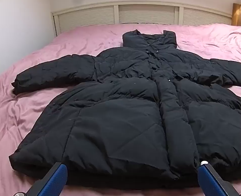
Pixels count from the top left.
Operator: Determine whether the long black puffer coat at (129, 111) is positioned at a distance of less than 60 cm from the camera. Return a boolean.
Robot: true
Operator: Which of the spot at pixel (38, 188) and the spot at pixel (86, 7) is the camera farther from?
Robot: the spot at pixel (86, 7)
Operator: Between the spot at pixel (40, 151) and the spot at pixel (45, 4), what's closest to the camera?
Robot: the spot at pixel (40, 151)
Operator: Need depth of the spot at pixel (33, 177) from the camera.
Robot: 23.3 cm
